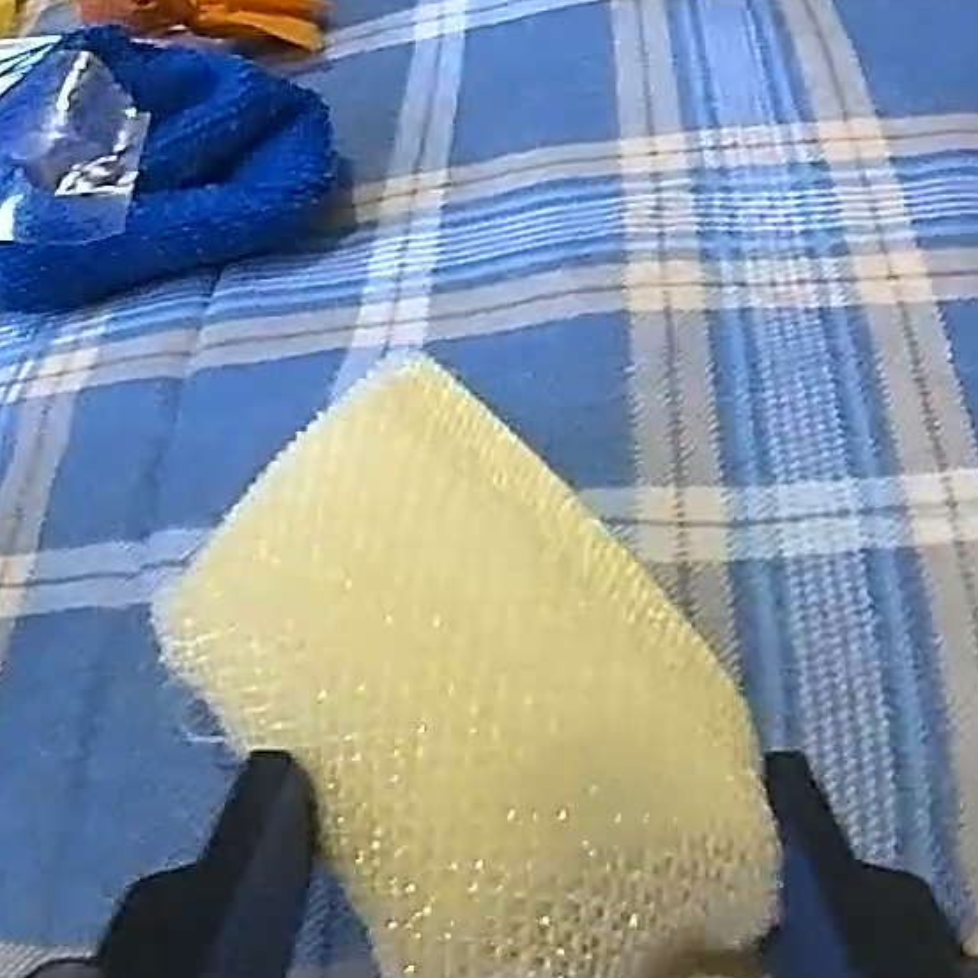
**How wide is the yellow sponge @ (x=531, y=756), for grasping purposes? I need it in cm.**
4.8 centimeters.

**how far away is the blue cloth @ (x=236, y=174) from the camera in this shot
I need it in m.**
0.198 meters.

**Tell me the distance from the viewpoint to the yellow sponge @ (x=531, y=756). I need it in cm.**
11.2 centimeters.

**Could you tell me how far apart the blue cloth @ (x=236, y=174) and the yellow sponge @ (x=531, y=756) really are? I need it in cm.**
13.7 centimeters.

